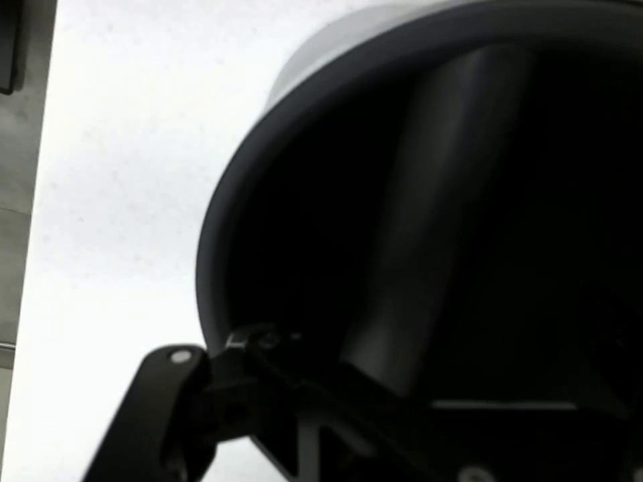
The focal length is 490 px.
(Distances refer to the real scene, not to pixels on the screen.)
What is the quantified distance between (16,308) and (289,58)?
4.621 ft

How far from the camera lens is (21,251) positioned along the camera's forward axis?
1307 mm

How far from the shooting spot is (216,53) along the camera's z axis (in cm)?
25.9

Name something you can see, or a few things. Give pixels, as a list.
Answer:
- grey bar (420, 213)

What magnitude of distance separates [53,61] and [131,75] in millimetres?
37

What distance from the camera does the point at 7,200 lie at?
4.072 ft

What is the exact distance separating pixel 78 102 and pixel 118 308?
0.131 meters

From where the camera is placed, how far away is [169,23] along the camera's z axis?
0.823ft

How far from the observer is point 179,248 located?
31.0 cm

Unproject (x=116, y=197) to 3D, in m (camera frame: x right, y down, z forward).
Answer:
(-0.117, -0.025, 0.292)

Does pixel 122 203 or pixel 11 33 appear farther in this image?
pixel 11 33

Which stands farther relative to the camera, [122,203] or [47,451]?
[47,451]

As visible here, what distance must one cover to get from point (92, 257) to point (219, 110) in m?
0.122

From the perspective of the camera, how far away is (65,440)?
1.241 feet

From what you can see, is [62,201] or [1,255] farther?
[1,255]

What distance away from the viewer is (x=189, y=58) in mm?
259

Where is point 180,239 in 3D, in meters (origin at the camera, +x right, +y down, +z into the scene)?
(-0.085, -0.001, 0.307)

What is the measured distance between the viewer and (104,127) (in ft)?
0.896
